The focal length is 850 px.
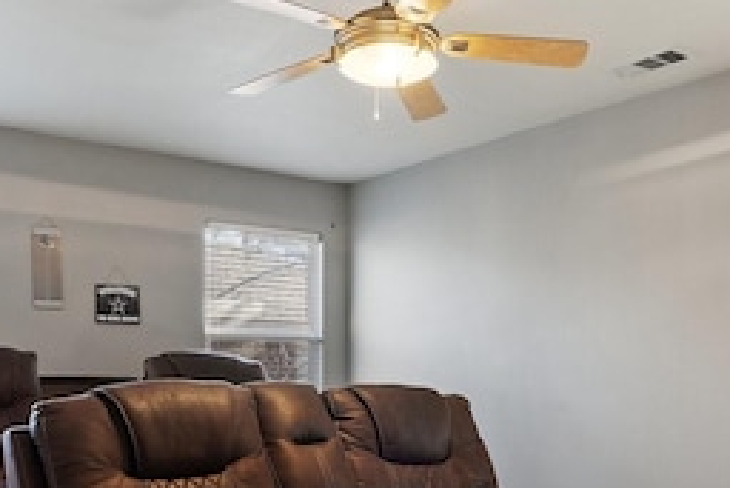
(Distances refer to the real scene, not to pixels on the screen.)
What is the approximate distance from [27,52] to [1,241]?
1.43 metres

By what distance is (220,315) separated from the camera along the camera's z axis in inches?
224

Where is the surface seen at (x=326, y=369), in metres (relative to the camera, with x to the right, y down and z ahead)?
(-0.28, 0.94, 6.16)

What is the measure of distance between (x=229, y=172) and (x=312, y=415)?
10.4 feet

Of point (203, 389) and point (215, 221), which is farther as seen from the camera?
point (215, 221)

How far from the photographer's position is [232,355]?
17.5ft

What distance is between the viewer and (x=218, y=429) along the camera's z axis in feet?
8.64

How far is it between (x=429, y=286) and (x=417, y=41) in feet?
9.69

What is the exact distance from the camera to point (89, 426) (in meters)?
2.42

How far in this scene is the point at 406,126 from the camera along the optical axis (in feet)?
16.3

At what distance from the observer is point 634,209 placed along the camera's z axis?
437cm

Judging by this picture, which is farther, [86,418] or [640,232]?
[640,232]

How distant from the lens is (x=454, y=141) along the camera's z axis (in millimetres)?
5268

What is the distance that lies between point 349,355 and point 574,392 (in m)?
2.14

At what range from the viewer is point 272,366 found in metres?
5.93

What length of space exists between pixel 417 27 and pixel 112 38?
1.54 meters

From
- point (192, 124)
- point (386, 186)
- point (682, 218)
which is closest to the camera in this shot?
point (682, 218)

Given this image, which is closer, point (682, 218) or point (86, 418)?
point (86, 418)

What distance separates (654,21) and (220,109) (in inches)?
87.4

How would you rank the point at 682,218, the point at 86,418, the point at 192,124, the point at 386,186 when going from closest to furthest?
the point at 86,418 → the point at 682,218 → the point at 192,124 → the point at 386,186

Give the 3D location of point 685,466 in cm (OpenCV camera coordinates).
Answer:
(153, 107, 392)

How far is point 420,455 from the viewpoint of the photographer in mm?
3248

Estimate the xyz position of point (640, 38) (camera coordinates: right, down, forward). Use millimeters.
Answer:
(1148, -826, 3706)
